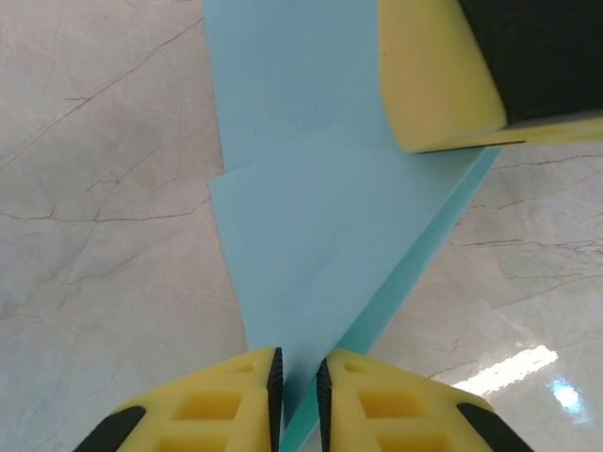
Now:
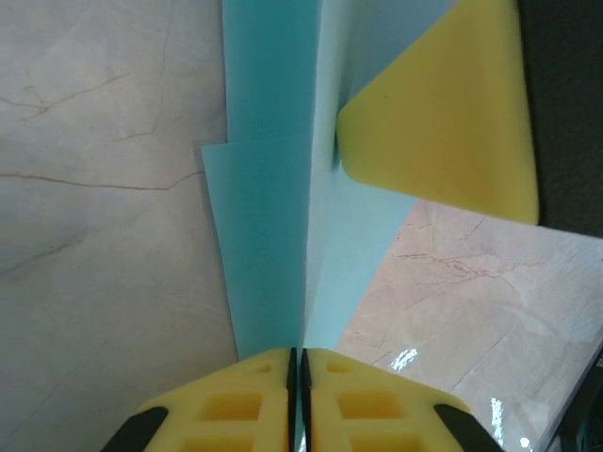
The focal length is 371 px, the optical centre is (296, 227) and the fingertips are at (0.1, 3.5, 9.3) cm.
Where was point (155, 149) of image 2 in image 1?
[180, 188]
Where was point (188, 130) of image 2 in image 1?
[201, 169]
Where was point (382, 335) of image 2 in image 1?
[452, 339]
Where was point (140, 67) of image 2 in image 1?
[164, 139]
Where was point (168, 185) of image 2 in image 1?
[190, 210]
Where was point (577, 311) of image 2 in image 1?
out of view
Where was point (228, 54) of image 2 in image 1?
[216, 107]
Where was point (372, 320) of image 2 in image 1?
[433, 320]
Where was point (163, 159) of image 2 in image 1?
[185, 194]
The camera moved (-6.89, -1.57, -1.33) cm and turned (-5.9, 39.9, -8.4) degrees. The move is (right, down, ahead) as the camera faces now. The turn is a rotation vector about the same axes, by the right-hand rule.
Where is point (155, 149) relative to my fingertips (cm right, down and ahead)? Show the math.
Match in image 1: (180, 188)
Lens distortion: small
Corrected for the turn = (180, 188) rotated by (5.9, -39.9, 8.4) degrees = (-271, 42)
Shift in x = -271 − 155 = -426 px
Pixels from centre = -271 − 296 = -567 px
Depth = (focal length × move right − pixels from centre × move ahead) ÷ shift = (371 × (-6.89) − (-567) × (-1.33)) ÷ (-426) = (-2556.19 − 754.11) ÷ (-426) = -3310.3 ÷ (-426) = 7.8 cm
Right of the camera = (x − centre x) × depth ÷ focal length = (155 − 296) × 7.8 ÷ 371 = -3.0 cm
Down from the camera = (y − centre y) × depth ÷ focal length = (149 − 227) × 7.8 ÷ 371 = -1.6 cm
Offset = (right, down, depth) − fingertips = (-3.0, -1.6, 7.8) − (0.1, 3.5, 9.3) = (-3.1, -5.1, -1.5) cm
Between the fingers? no
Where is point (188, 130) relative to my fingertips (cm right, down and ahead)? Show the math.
Match in image 1: (201, 169)
Lens distortion: small
Corrected for the turn = (201, 169) rotated by (5.9, -39.9, 8.4) degrees = (-206, 24)
Shift in x = -206 − 188 = -394 px
Pixels from centre = -206 − 296 = -502 px
Depth = (focal length × move right − pixels from centre × move ahead) ÷ shift = (371 × (-6.89) − (-502) × (-1.33)) ÷ (-394) = (-2556.19 − 667.66) ÷ (-394) = -3223.85 ÷ (-394) = 8.2 cm
Right of the camera = (x − centre x) × depth ÷ focal length = (188 − 296) × 8.2 ÷ 371 = -2.4 cm
Down from the camera = (y − centre y) × depth ÷ focal length = (130 − 227) × 8.2 ÷ 371 = -2.1 cm
Offset = (right, down, depth) − fingertips = (-2.4, -2.1, 8.2) − (0.1, 3.5, 9.3) = (-2.5, -5.6, -1.1) cm
Between the fingers? no
